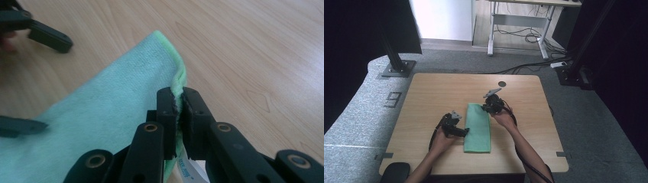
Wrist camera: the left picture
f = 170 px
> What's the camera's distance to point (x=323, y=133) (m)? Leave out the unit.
0.165
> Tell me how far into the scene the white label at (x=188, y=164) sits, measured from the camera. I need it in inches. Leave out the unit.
3.3
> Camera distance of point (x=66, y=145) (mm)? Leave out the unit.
154
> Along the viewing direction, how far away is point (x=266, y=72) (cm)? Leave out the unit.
19.4
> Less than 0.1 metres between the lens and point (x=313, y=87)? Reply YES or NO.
NO
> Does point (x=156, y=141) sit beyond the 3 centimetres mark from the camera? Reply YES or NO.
YES
